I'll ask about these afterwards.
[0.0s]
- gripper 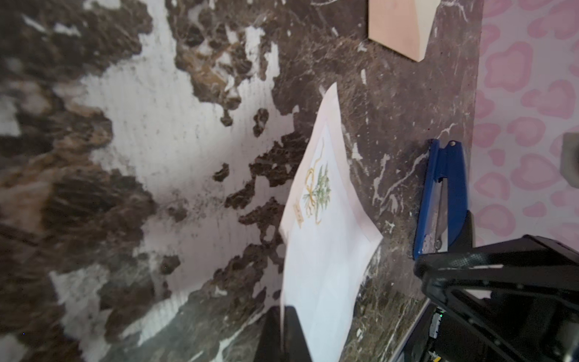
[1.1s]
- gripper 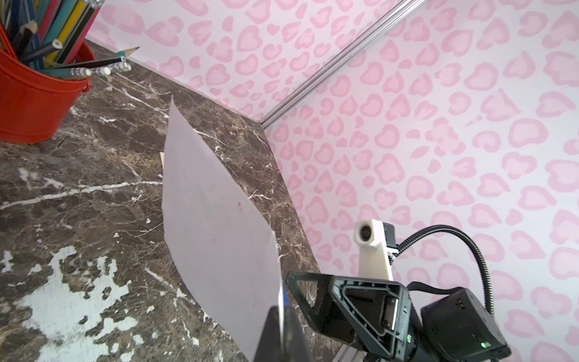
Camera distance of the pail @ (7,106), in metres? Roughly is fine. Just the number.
0.25

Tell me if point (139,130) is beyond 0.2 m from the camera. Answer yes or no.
Yes

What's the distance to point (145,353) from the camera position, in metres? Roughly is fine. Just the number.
0.30

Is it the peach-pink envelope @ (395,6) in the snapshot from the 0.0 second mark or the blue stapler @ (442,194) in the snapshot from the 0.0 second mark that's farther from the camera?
blue stapler

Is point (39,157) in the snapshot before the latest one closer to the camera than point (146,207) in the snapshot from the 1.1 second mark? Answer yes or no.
Yes

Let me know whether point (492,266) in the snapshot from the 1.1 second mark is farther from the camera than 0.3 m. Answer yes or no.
Yes

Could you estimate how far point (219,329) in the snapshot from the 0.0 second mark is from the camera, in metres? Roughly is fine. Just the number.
0.12

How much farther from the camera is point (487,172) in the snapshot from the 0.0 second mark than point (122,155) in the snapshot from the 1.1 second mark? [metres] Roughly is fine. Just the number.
0.19

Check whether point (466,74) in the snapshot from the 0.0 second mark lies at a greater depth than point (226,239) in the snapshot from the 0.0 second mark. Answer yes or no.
Yes

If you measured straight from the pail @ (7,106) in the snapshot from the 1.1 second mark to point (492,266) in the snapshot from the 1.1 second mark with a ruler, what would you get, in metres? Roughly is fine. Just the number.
0.93

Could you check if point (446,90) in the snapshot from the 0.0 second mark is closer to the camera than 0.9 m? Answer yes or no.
Yes

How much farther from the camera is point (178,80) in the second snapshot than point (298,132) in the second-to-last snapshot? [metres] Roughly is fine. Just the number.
0.49

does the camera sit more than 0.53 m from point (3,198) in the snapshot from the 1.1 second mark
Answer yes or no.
No

